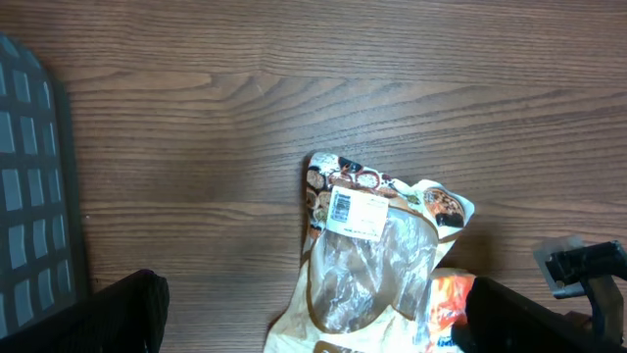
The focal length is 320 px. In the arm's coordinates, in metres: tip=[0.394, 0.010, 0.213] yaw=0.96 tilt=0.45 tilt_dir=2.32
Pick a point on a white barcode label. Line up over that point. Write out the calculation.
White barcode label: at (358, 209)
Spot straight below the gripper: (291, 208)
Offset right in the image ≈ 0.055 m
Offset up in the image ≈ 0.005 m
Image right, in the arm's axes = (cos(yaw), sin(yaw)) = (cos(0.96), sin(0.96)) = (0.574, 0.819)
Image up, in the arm's axes = (-sin(yaw), cos(yaw)) = (-0.819, 0.574)
Move = offset right × image right + offset up × image up = 0.055 × (0.574, 0.819) + 0.005 × (-0.819, 0.574) = (0.027, 0.048) m
New position = tip + move = (0.394, 0.010) + (0.027, 0.048) = (0.421, 0.058) m
Length of the move = √(0.027² + 0.048²) = 0.055 m
Lined up before moving (within 0.02 m)? 0.055 ≥ 0.02, so no
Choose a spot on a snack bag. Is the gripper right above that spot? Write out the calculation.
Snack bag: at (384, 222)
Spot straight below the gripper: (291, 208)
Offset right in the image ≈ 0.078 m
Offset up in the image ≈ -0.007 m
Image right, in the arm's axes = (cos(yaw), sin(yaw)) = (cos(0.96), sin(0.96)) = (0.574, 0.819)
Image up, in the arm's axes = (-sin(yaw), cos(yaw)) = (-0.819, 0.574)
Move = offset right × image right + offset up × image up = 0.078 × (0.574, 0.819) + (-0.007) × (-0.819, 0.574) = (0.051, 0.060) m
New position = tip + move = (0.394, 0.010) + (0.051, 0.060) = (0.445, 0.070) m
Length of the move = √(0.051² + 0.060²) = 0.079 m
Lined up (within 0.02 m)? 0.079 ≥ 0.02, so no
